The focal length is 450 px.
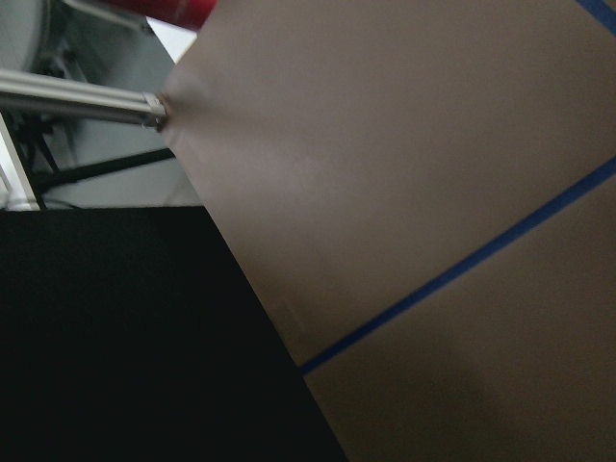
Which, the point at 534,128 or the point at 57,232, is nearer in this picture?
the point at 534,128

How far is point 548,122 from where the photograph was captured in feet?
1.05

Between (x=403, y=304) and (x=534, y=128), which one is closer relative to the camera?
(x=534, y=128)

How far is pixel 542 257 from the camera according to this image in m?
0.33

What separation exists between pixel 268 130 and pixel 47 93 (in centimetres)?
21.0

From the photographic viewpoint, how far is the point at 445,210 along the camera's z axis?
0.37 meters

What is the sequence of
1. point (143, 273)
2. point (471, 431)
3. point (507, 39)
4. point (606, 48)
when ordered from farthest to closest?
1. point (143, 273)
2. point (471, 431)
3. point (507, 39)
4. point (606, 48)

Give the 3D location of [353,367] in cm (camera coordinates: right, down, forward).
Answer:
(4.3, 12.8, 42.9)

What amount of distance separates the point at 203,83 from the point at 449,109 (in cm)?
28.7

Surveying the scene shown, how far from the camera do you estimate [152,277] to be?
0.47m

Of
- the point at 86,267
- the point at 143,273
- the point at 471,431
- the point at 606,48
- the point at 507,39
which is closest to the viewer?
the point at 606,48

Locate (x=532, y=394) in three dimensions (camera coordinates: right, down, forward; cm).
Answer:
(17.0, 12.2, 33.9)

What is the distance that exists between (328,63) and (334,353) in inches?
10.93

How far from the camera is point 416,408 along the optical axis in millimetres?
395

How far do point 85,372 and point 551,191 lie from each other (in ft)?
1.27

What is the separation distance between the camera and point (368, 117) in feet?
1.31

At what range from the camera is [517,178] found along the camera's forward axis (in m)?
0.33

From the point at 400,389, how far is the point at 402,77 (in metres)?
0.27

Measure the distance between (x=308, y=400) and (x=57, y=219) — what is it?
0.32 m

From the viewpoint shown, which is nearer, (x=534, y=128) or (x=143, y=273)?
(x=534, y=128)

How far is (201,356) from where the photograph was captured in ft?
1.47

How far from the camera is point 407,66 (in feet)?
1.23

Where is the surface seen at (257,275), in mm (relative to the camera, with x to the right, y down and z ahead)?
(-56, 46, 489)
